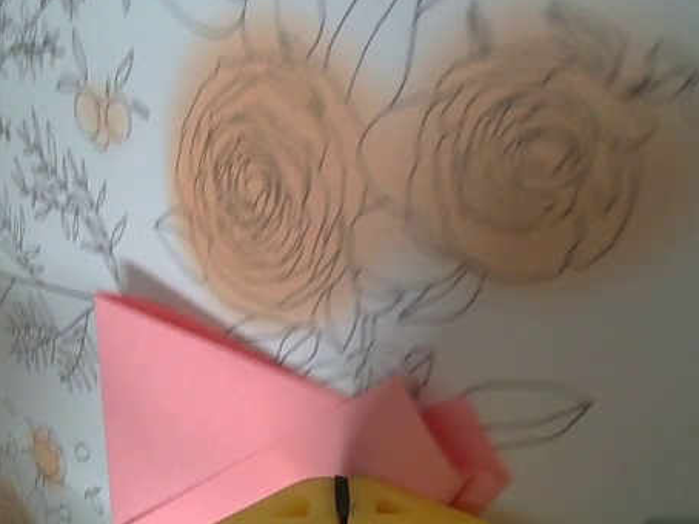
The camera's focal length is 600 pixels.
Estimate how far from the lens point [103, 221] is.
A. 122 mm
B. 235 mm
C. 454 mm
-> A
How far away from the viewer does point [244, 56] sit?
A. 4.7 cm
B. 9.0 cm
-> B
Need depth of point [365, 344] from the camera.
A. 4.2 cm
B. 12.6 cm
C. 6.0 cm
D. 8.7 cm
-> D
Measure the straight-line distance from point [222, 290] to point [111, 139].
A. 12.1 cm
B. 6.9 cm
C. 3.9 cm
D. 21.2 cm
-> C
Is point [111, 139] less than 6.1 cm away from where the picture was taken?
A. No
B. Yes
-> A
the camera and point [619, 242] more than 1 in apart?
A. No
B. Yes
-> B
